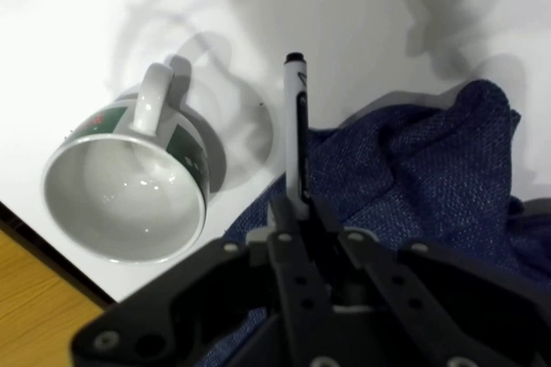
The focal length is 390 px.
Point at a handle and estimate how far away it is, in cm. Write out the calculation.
Pixel: (154, 87)
Opposite edges: (141, 133), (161, 63)
Apparent size = √((161 − 141)² + (133 − 63)²) = 73 px
Actual size ≈ 5.0 cm
Depth = focal length × actual size ÷ apparent size = 390 × 5.0 ÷ 73 = 26.7 cm
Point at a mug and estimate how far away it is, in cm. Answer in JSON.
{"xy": [126, 179], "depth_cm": 35.3}
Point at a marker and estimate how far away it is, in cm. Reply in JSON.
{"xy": [294, 65], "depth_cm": 15.3}
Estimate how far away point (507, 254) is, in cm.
32.6
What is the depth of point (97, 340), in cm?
8.4
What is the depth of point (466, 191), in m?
0.310
